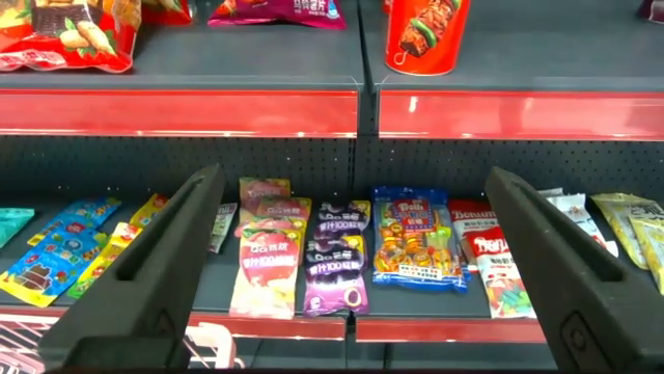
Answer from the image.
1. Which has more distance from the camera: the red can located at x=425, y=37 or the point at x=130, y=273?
the red can located at x=425, y=37
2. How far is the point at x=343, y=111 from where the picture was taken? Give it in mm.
284 mm
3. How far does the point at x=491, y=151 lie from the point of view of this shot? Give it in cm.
67.9 cm
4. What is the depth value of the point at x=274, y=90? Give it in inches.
11.2 in
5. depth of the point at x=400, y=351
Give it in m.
0.892 m
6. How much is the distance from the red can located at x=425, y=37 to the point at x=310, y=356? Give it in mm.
858 mm
